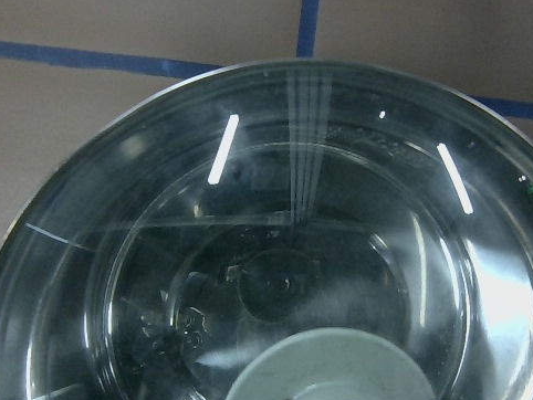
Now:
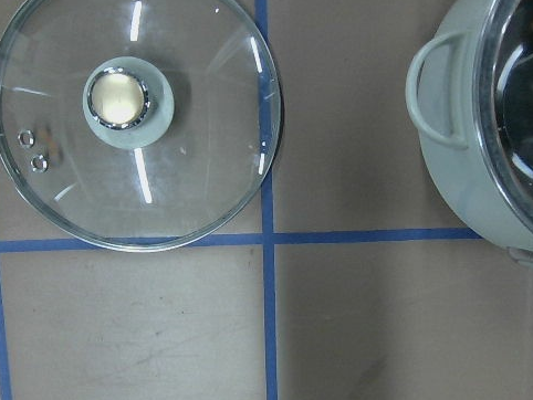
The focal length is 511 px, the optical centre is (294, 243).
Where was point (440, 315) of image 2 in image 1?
out of view
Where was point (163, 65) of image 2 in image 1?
out of view
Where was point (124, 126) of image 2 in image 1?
out of view
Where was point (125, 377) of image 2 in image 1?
out of view
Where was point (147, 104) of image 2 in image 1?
out of view
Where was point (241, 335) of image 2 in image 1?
out of view
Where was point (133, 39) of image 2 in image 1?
out of view
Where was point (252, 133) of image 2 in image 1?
out of view
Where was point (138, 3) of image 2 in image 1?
out of view
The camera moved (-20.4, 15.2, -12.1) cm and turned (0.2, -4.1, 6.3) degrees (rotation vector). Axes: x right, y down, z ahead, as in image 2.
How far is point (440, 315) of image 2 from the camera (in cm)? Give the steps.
In image 1: out of view, so can't triangulate
Estimated depth: about 46.5 cm
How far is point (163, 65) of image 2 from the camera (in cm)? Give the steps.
In image 1: out of view, so can't triangulate
Estimated depth: about 42.7 cm
